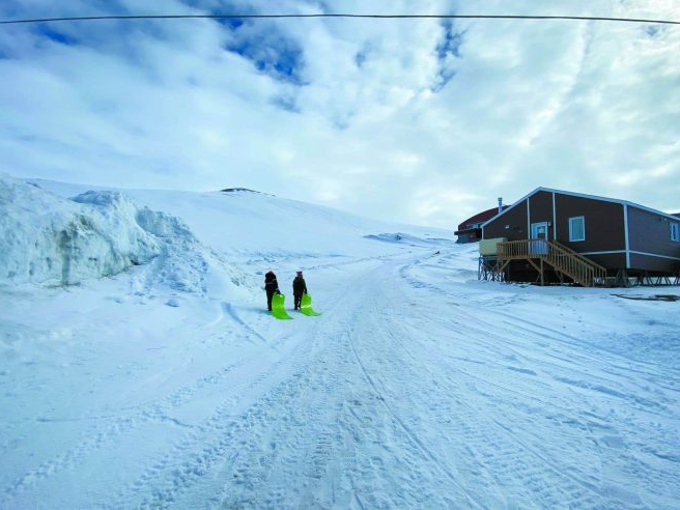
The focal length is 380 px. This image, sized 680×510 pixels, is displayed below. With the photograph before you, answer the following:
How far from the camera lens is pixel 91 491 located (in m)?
2.94

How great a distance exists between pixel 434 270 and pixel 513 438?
27.2m

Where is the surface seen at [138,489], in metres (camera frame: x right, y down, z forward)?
(-1.57, 1.83, 2.95)

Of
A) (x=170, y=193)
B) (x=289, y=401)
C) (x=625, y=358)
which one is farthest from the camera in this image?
(x=170, y=193)

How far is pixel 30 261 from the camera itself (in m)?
7.51

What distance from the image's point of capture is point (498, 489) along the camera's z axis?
9.26 feet

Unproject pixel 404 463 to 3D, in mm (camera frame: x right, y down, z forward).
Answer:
(555, 1783, 3191)

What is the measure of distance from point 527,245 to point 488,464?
2096 cm

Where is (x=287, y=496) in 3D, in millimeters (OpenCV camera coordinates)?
(-391, 1812, 2823)

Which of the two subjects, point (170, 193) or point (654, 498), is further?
point (170, 193)

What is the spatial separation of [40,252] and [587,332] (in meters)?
11.8

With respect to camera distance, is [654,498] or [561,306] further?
[561,306]

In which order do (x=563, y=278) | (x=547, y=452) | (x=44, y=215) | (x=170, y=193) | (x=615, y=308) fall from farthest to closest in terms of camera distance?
(x=170, y=193) > (x=563, y=278) > (x=615, y=308) > (x=44, y=215) > (x=547, y=452)

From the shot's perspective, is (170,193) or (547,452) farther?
(170,193)

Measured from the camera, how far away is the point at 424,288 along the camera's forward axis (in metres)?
18.3

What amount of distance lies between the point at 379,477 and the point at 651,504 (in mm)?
1937

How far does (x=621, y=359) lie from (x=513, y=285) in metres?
14.3

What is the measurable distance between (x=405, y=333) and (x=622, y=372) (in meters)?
3.98

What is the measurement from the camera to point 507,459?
3.23 meters

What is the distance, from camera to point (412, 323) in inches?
378

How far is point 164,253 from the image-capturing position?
469 inches

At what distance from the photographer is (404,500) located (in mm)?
2733

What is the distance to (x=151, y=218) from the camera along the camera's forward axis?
13.3 meters
